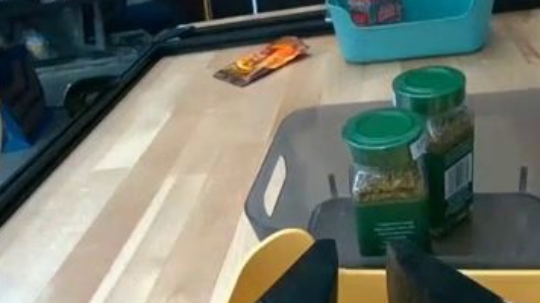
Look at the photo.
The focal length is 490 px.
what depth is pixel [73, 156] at About 0.579 m.
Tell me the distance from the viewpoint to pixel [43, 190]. About 0.525 m.
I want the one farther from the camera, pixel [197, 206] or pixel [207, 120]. Pixel [207, 120].
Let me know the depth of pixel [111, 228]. About 0.437 m.
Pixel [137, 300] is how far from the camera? About 0.351 m.
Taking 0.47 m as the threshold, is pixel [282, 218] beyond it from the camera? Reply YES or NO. NO.
